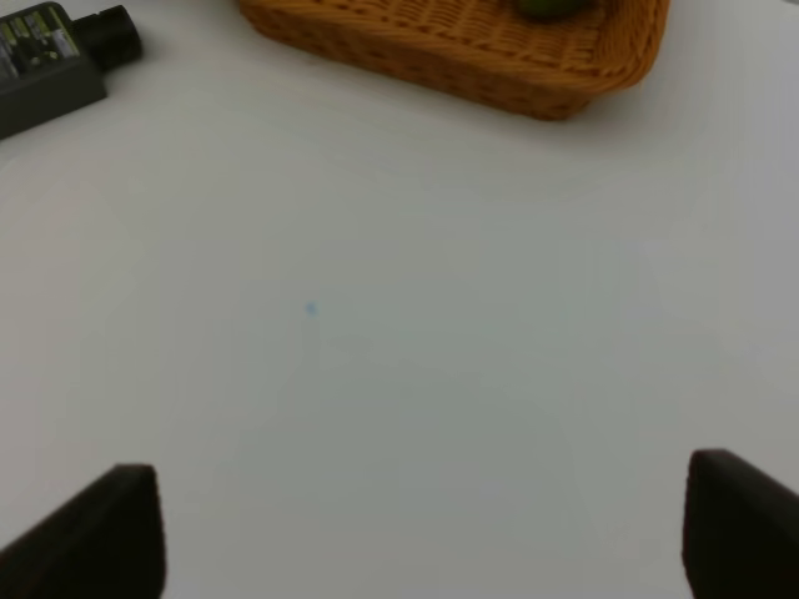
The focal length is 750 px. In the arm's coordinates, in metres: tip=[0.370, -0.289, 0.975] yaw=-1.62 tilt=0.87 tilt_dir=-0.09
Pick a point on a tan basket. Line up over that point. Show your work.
Tan basket: at (450, 51)
Where the gripper would land: below the image
Error right in the image ≈ 0.036 m
Error up in the image ≈ 0.307 m
Image right, in the arm's axes = (cos(yaw), sin(yaw)) = (cos(-1.62), sin(-1.62)) = (-0.049, -0.999)
Image up, in the arm's axes = (-sin(yaw), cos(yaw)) = (0.999, -0.049)
Move = error right × image right + error up × image up = 0.036 × (-0.049, -0.999) + 0.307 × (0.999, -0.049) = (0.305, -0.051) m
New position = tip + move = (0.370, -0.289) + (0.305, -0.051) = (0.675, -0.340) m
Distance to move = √(0.305² + (-0.051)²) = 0.309 m
Lined up already (within 0.02 m)? 0.309 ≥ 0.02, so no
